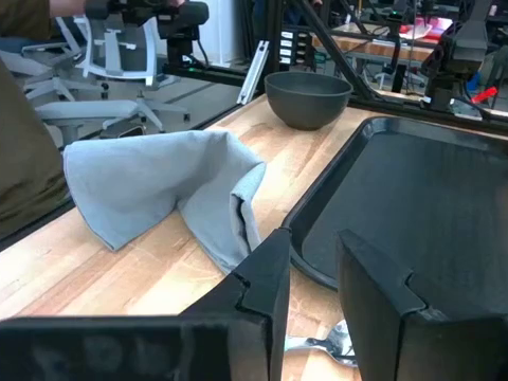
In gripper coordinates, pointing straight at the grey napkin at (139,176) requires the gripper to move down.
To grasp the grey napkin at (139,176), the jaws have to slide left.
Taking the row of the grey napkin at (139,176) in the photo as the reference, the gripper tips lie below it.
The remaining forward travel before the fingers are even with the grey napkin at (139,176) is 192 millimeters.
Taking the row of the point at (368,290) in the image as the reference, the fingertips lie above it.
